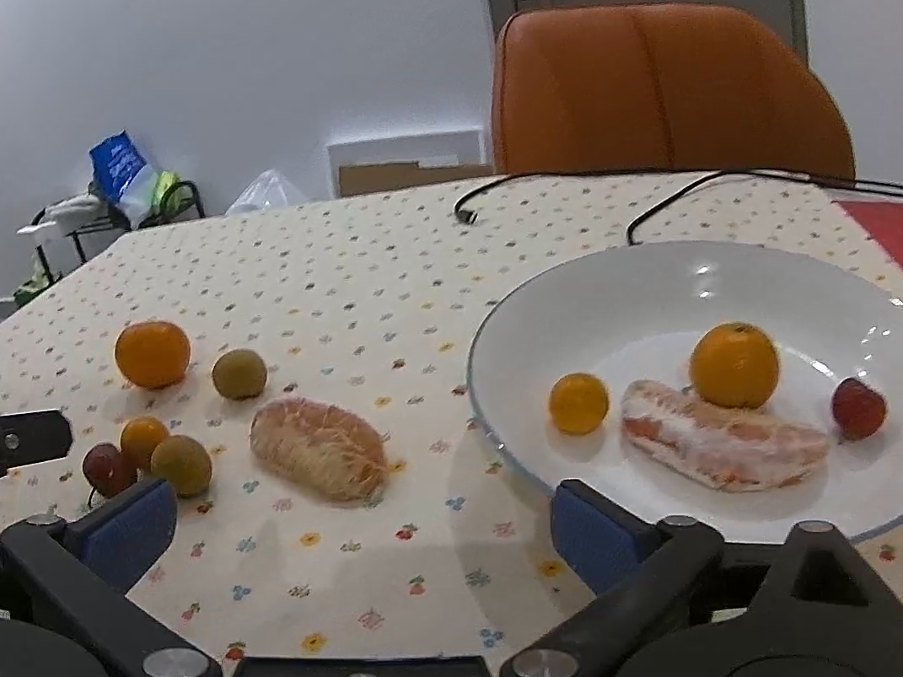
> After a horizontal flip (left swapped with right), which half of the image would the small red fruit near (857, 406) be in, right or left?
left
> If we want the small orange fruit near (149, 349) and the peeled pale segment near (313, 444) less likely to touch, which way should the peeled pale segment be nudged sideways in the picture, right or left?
right
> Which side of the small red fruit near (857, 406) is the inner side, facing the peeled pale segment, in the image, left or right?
left
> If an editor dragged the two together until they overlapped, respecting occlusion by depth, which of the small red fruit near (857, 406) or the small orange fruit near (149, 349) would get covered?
the small orange fruit
